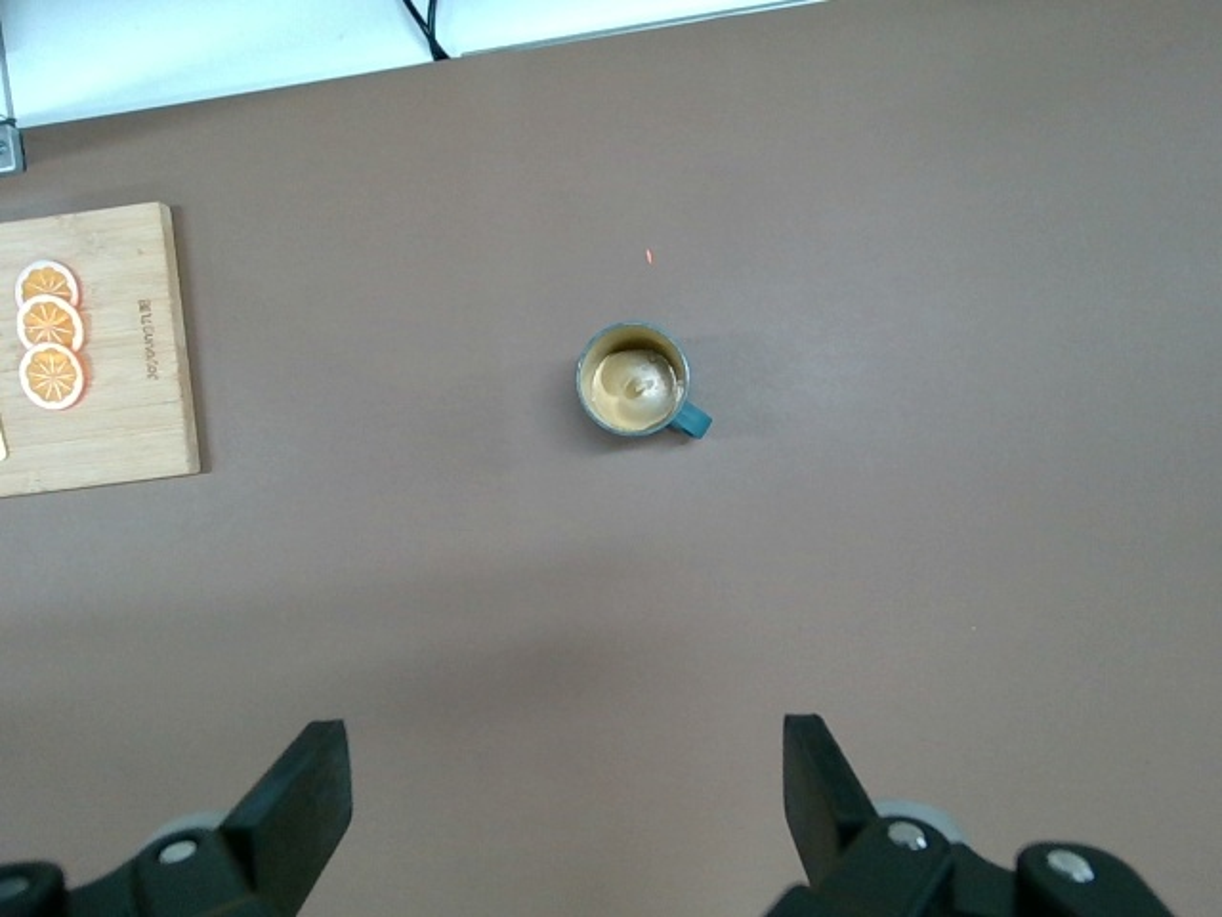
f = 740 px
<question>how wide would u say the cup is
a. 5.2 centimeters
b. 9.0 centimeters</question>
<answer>b</answer>
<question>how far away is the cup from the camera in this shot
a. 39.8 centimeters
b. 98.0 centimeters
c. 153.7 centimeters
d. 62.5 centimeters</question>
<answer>d</answer>
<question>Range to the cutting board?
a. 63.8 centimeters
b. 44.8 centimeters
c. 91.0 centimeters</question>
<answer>a</answer>
